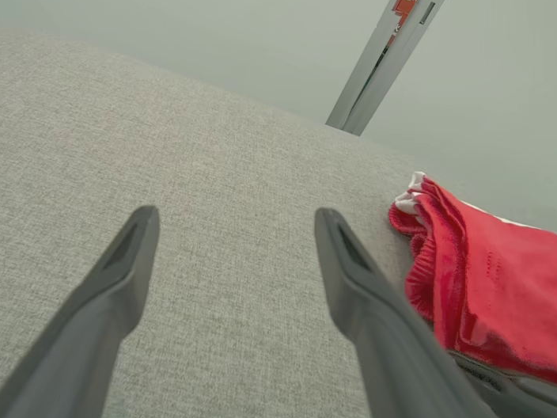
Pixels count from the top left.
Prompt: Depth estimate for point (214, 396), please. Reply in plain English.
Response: Looks like 16.6 cm.

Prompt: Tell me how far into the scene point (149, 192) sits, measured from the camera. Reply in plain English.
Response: About 23.3 cm.

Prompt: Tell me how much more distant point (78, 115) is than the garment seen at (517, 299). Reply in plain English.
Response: My estimate is 5.3 cm.

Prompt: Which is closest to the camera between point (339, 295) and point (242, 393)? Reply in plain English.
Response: The nearer one is point (339, 295).

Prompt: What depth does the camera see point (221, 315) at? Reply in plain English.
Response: The depth is 19.3 cm.

